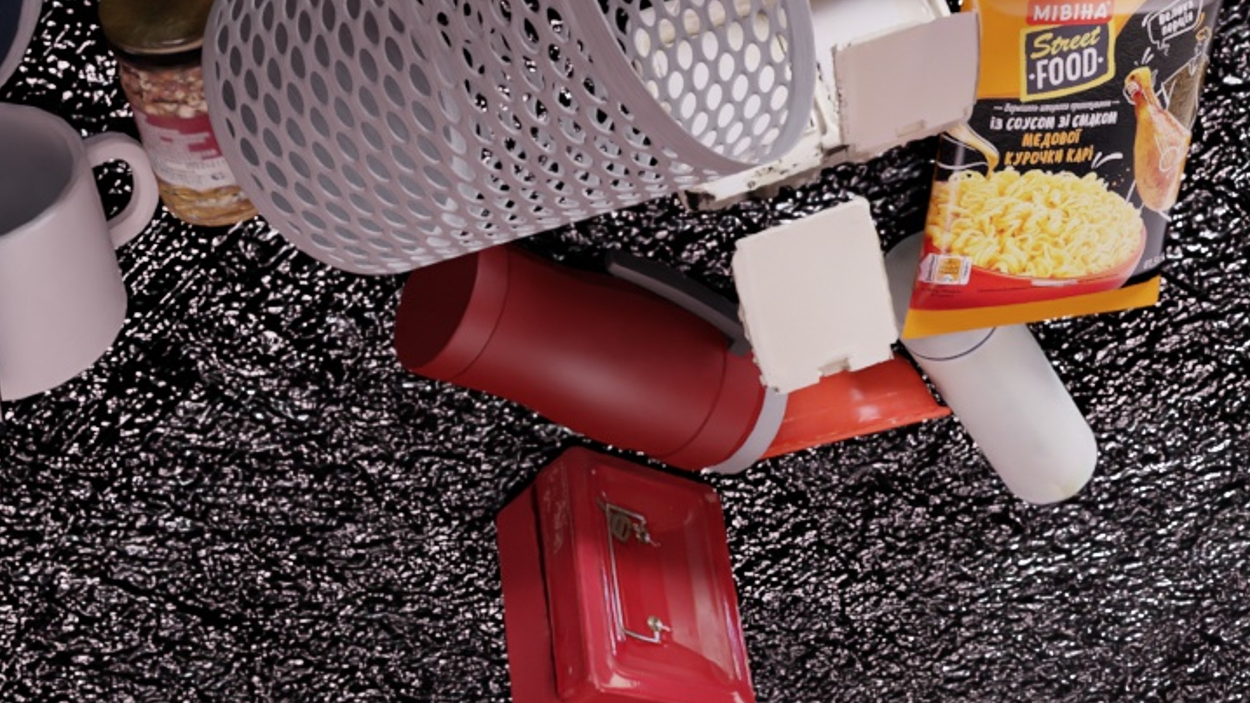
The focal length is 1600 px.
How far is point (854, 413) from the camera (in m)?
0.899
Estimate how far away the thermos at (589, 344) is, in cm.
83.0
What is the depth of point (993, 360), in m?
0.923
